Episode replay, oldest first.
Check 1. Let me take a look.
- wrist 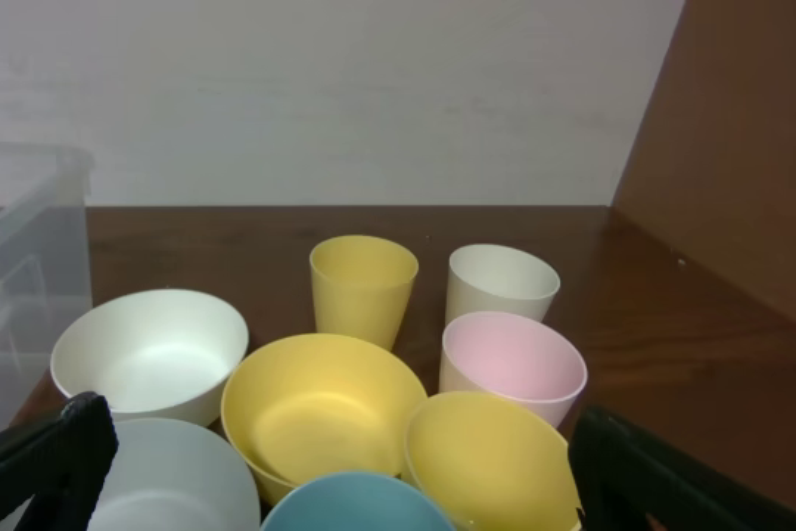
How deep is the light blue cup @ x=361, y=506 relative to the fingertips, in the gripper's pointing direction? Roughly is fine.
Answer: approximately 6 cm
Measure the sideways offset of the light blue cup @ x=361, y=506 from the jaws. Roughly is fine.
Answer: 1 cm right
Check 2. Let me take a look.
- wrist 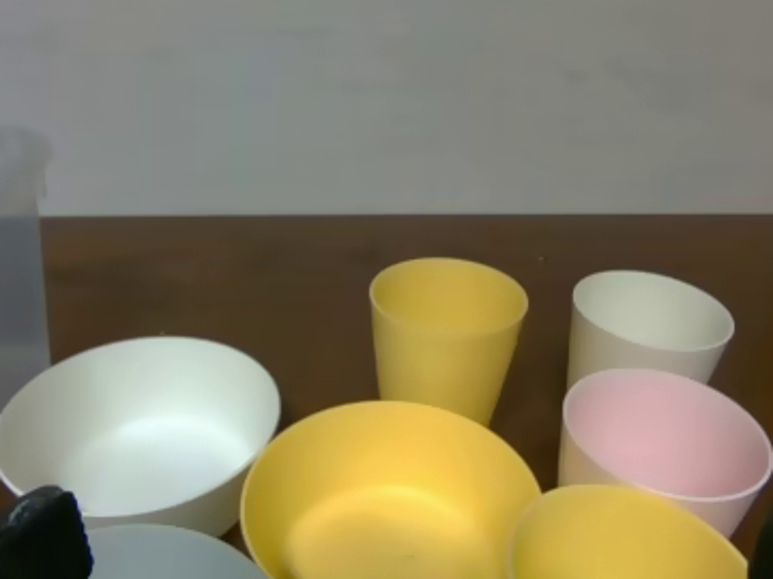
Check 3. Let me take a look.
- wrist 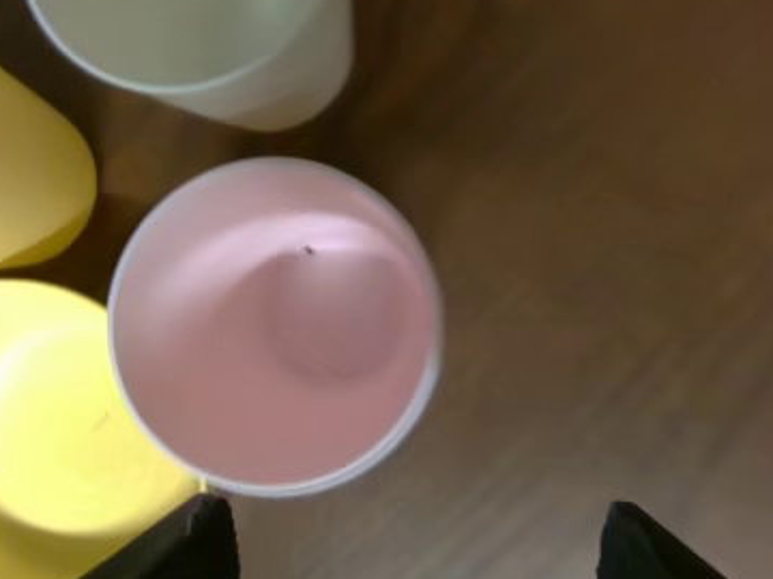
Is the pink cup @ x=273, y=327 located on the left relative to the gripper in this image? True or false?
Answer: true
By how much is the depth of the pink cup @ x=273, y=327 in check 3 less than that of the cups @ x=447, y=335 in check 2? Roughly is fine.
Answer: 7 cm
